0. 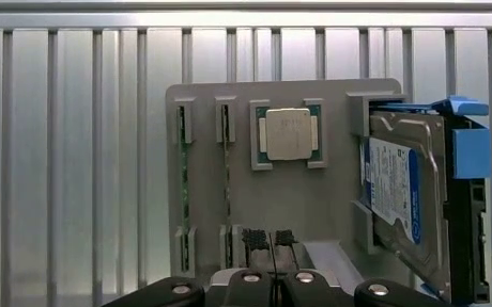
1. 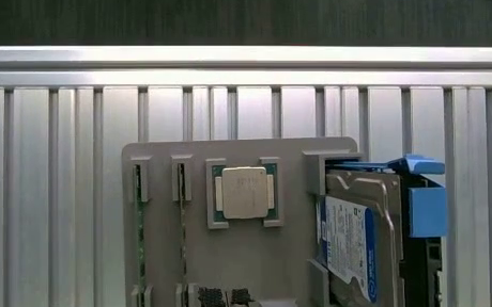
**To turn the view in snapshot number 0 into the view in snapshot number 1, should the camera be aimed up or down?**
up

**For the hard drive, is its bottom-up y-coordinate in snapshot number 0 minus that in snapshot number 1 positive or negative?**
positive

